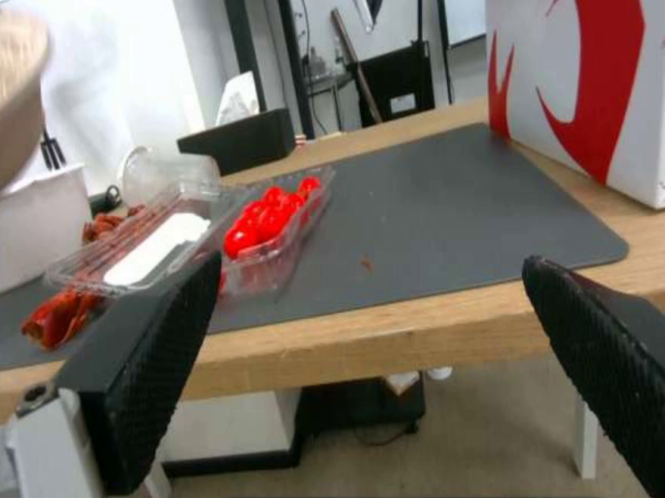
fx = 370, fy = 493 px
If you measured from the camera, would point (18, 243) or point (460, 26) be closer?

point (18, 243)

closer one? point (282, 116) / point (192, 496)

point (282, 116)

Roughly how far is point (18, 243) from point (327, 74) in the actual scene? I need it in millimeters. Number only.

1617

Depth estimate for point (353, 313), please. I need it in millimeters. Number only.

229

